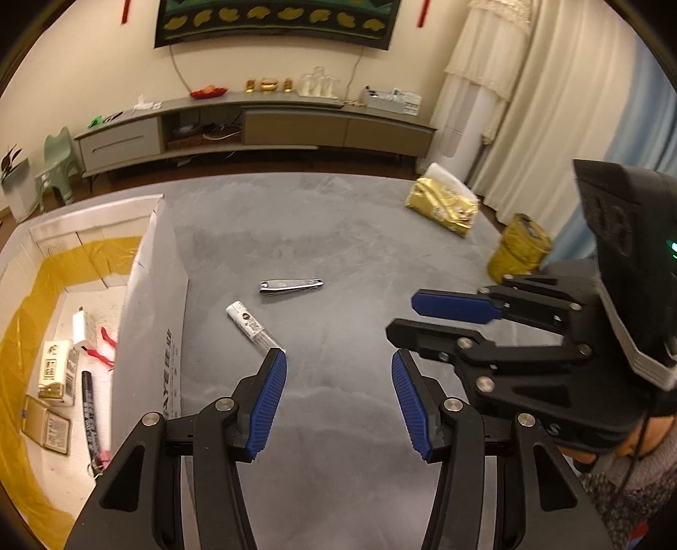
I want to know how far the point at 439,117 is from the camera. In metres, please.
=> 1.373
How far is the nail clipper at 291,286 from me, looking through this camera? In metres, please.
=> 0.297
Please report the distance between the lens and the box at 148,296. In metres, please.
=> 0.153
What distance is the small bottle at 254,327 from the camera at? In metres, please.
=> 0.250
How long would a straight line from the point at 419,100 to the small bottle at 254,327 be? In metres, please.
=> 1.893
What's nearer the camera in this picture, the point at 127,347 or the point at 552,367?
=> point at 552,367
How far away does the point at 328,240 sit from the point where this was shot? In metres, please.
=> 0.370
